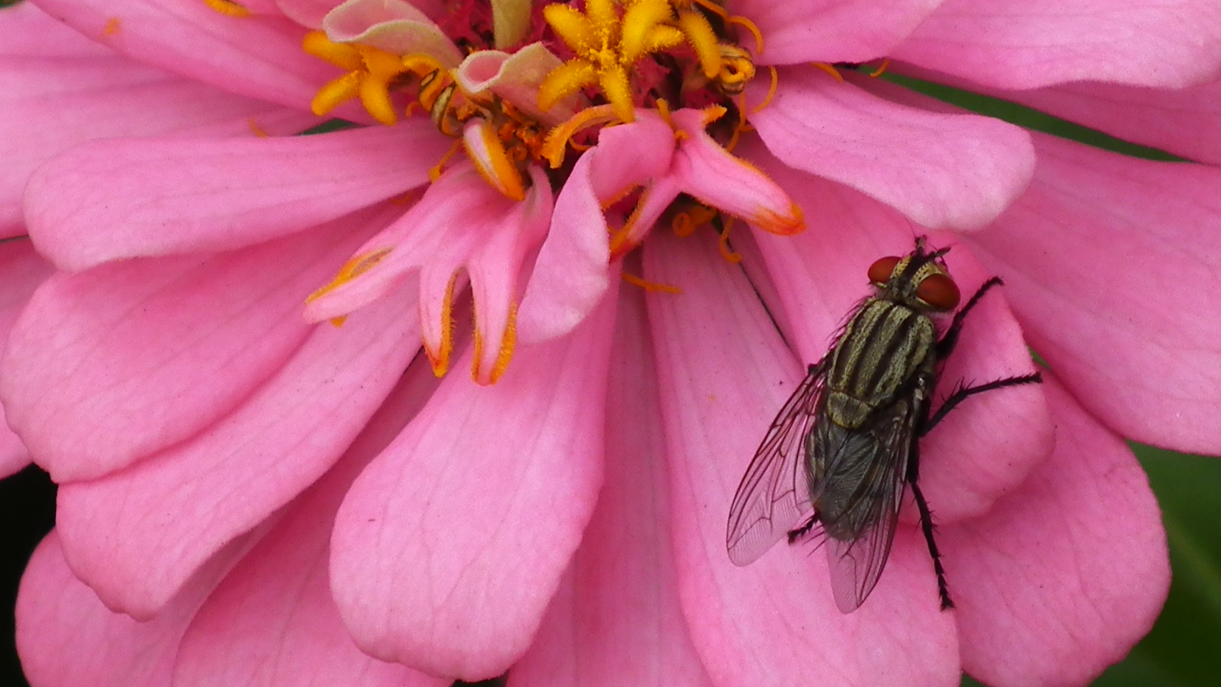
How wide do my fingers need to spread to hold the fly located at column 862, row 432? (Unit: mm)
4 mm.

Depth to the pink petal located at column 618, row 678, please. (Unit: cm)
9.9 cm.

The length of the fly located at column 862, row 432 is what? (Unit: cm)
1.1 cm.

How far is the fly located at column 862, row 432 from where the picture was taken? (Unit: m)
0.098 m.

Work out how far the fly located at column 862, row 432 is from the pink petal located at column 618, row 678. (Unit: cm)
1.1 cm.

